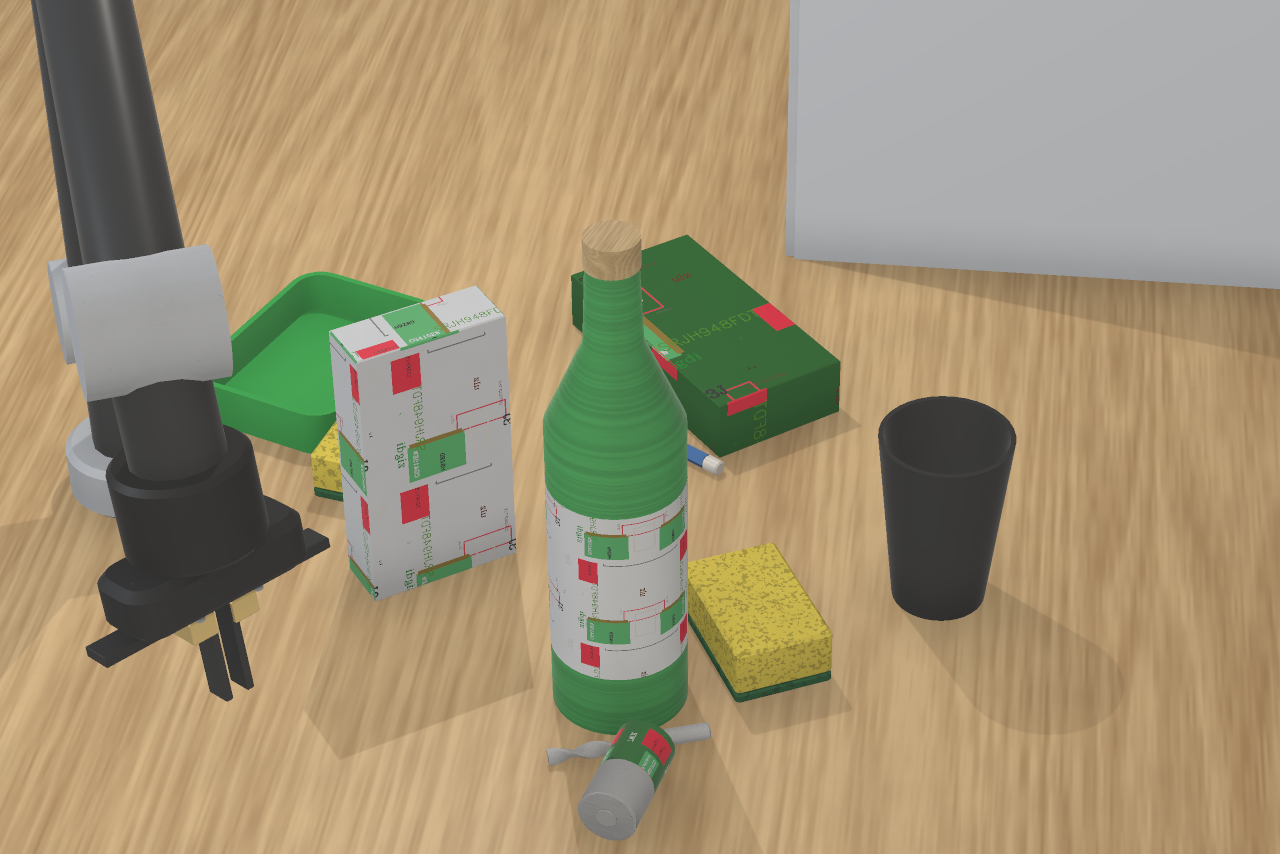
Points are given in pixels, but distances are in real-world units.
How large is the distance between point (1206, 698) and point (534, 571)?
1.297ft

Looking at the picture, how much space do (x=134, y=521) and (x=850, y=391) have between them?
0.650 m

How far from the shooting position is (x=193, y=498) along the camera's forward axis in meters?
1.395

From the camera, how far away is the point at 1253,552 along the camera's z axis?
5.912 ft

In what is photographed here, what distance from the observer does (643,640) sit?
64.62 inches

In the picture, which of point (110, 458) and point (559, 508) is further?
point (110, 458)

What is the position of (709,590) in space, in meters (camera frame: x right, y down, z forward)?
(0.039, 0.092, 1.723)

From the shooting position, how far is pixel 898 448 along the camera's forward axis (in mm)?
1742

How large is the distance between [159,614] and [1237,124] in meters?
0.864

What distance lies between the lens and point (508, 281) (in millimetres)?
2046

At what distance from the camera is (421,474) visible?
1.739 m

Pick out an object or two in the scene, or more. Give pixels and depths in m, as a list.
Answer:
- sponge [757, 623]: 1.699 m

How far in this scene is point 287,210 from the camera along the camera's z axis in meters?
2.122

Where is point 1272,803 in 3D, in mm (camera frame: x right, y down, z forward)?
(338, 201, 1629)

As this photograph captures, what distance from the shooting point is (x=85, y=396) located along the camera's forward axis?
1.382 meters

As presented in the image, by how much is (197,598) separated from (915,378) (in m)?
0.659

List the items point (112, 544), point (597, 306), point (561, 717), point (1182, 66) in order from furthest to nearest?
point (1182, 66) > point (112, 544) > point (561, 717) > point (597, 306)

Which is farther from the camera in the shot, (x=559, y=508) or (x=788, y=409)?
(x=788, y=409)
